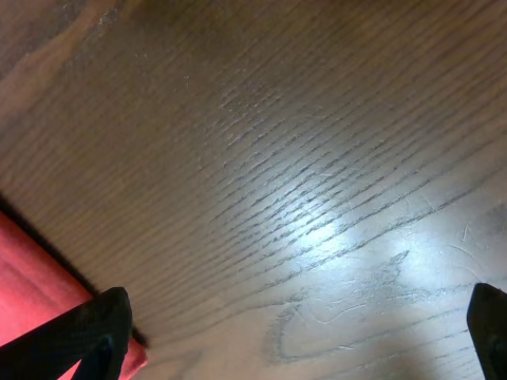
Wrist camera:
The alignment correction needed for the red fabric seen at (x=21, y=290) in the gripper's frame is 178 mm to the left and 80 mm down.
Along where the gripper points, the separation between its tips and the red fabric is 99 mm.
